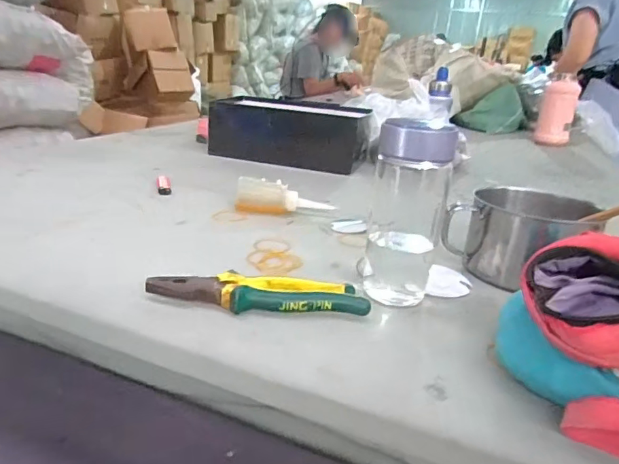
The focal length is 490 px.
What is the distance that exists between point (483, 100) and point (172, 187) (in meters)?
1.32

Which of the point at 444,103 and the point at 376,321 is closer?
the point at 376,321

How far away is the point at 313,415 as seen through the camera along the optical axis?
1.145ft

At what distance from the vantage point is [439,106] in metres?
1.21

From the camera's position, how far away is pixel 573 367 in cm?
32.8

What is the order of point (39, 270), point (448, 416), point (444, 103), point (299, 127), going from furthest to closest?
point (444, 103)
point (299, 127)
point (39, 270)
point (448, 416)

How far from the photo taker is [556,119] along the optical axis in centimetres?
145.6

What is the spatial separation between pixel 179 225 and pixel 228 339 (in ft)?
0.91

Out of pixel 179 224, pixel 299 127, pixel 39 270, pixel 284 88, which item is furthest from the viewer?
pixel 284 88

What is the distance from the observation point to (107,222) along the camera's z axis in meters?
0.62

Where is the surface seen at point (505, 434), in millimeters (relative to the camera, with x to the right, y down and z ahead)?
(128, 134, 334)

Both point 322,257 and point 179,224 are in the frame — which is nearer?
point 322,257

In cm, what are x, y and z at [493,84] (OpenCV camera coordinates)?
(63.3, -51.0, 173.7)

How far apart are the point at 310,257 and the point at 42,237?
0.31 m

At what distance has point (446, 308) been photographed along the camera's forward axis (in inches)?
19.58

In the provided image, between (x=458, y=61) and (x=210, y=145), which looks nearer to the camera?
(x=210, y=145)

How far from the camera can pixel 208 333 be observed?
41.1 centimetres

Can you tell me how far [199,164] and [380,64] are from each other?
1.04 metres

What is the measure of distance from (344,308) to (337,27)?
7.990ft

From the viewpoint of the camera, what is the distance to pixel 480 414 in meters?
0.35

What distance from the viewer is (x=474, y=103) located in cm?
176.7

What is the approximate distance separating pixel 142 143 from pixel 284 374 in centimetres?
87.1

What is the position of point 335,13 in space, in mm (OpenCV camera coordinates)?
(131, -1140, 2561)
